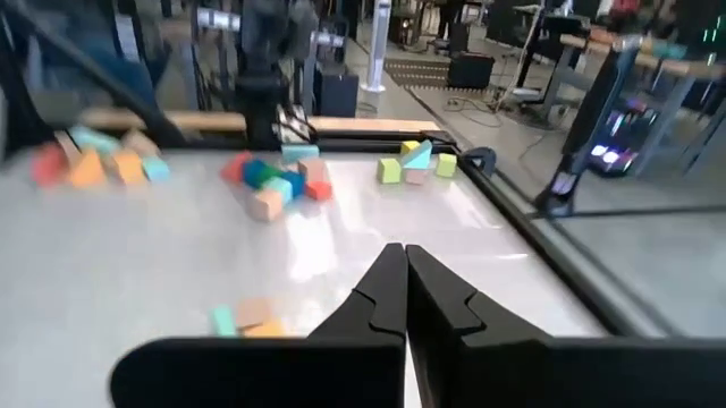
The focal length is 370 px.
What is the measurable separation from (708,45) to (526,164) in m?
1.34

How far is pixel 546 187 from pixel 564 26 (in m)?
1.50

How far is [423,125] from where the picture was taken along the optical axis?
2.726 feet

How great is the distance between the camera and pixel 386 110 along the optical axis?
10.056 feet

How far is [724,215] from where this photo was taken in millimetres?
2472

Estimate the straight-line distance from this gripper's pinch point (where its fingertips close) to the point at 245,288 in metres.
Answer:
0.32

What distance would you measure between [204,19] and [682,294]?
2301 mm

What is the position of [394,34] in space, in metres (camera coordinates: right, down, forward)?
(0.369, -1.952, 4.247)

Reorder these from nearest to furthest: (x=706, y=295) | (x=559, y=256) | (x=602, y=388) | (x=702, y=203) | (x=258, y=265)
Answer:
(x=602, y=388)
(x=258, y=265)
(x=559, y=256)
(x=706, y=295)
(x=702, y=203)

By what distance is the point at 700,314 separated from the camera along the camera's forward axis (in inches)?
65.49

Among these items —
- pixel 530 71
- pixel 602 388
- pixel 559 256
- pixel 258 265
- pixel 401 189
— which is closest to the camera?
pixel 602 388

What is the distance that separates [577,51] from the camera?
2913 mm

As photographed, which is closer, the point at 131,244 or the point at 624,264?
the point at 131,244

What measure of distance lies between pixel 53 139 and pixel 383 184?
0.54m

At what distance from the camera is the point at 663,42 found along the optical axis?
231.9cm

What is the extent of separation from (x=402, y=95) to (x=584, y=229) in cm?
198.8

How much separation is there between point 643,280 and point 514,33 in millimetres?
2633

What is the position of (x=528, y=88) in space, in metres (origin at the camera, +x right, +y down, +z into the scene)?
(1.555, -1.069, 3.431)

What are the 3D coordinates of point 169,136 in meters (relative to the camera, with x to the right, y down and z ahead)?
(-0.320, -0.110, 0.607)

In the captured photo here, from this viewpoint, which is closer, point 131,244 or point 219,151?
point 131,244

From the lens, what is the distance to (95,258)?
398 millimetres

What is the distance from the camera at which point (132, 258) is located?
15.90 inches

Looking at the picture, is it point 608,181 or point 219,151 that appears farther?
point 608,181

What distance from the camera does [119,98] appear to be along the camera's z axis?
56.7 centimetres

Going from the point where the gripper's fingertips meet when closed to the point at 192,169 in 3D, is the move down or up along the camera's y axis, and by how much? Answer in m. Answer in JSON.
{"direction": "up", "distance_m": 0.071}

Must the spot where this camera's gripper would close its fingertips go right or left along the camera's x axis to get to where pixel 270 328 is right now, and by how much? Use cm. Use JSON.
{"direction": "left", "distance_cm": 9.3}

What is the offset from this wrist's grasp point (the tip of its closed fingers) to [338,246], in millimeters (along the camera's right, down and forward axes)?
(-40, 36, 353)
